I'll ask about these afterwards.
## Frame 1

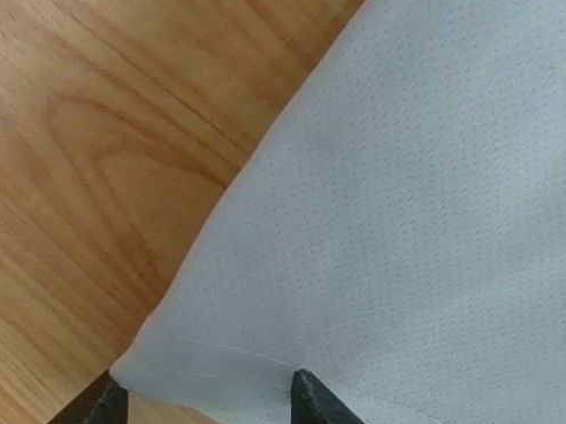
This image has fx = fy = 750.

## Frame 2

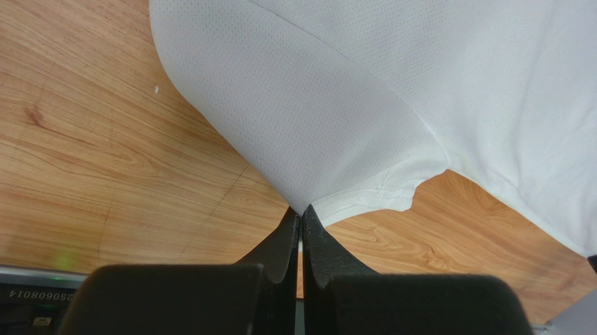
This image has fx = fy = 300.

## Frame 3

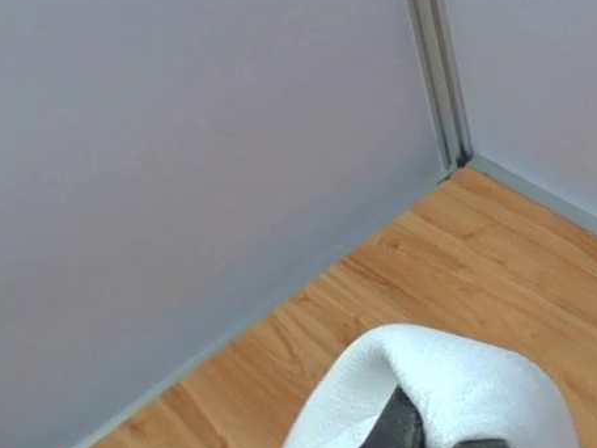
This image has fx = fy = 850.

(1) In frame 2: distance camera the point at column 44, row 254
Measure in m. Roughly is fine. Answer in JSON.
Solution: {"answer_m": 0.16}
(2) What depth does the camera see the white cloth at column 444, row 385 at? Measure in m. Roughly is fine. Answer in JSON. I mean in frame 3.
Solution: {"answer_m": 0.13}
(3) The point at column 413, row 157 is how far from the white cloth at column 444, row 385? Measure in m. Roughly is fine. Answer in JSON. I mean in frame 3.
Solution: {"answer_m": 0.97}
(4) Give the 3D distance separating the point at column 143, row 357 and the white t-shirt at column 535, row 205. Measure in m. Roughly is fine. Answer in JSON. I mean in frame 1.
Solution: {"answer_m": 0.08}
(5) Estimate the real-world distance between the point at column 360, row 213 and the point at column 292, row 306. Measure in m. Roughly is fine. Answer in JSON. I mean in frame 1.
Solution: {"answer_m": 0.02}
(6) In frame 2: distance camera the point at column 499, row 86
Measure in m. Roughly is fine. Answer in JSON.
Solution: {"answer_m": 0.19}
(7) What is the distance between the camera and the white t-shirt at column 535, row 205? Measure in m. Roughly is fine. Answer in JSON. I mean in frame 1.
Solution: {"answer_m": 0.14}
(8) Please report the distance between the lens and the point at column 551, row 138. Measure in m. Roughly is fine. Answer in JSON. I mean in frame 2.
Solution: {"answer_m": 0.24}
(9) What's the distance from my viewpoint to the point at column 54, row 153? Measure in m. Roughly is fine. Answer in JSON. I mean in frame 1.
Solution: {"answer_m": 0.13}
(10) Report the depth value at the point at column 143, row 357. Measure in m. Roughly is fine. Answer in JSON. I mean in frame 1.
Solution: {"answer_m": 0.14}
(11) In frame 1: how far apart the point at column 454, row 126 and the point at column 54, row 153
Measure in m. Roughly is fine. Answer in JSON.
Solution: {"answer_m": 0.07}
